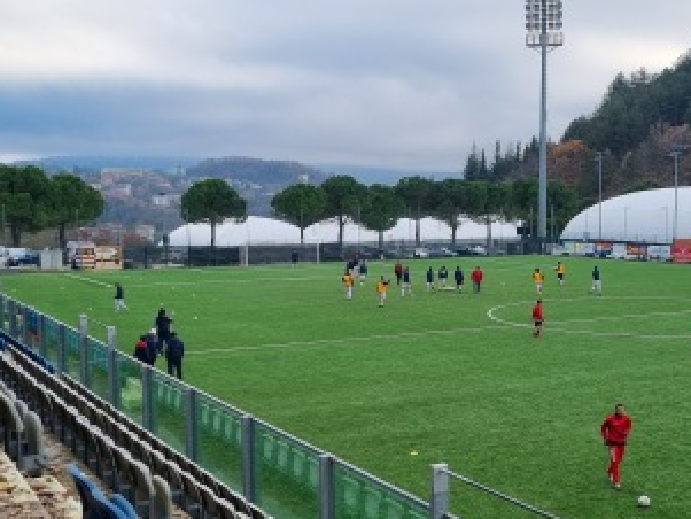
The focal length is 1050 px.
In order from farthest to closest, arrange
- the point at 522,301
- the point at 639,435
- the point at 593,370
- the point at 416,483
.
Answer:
the point at 522,301 > the point at 593,370 > the point at 639,435 > the point at 416,483

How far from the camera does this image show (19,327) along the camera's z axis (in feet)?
69.0

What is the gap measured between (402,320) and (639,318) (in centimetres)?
816

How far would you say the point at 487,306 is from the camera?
40102 millimetres

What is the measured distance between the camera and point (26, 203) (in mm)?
80732

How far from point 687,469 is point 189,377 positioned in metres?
12.9

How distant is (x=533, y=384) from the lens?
22.6m

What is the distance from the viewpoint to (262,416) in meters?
19.9

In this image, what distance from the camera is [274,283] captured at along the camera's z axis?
54.8 metres

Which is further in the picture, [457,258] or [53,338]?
[457,258]

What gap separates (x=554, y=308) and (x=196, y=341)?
14.6 m

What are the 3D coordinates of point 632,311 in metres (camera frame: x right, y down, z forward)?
(10.51, 1.89, 37.74)

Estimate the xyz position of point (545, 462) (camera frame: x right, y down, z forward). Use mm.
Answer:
(3059, 3113, 15761)

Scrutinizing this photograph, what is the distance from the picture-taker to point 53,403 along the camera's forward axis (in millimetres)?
12107

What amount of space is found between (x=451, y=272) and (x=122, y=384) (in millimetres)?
46263

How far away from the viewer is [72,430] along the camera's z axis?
11484 millimetres

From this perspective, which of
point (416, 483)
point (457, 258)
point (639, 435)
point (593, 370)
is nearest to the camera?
point (416, 483)

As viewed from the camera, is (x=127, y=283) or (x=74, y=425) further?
(x=127, y=283)

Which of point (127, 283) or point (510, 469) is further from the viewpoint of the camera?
point (127, 283)

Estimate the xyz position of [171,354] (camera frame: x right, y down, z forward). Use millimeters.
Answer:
(-3623, 1996, 21934)

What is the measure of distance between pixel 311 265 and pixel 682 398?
5408 cm

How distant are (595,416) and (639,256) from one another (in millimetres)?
61110

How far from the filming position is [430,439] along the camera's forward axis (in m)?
17.4
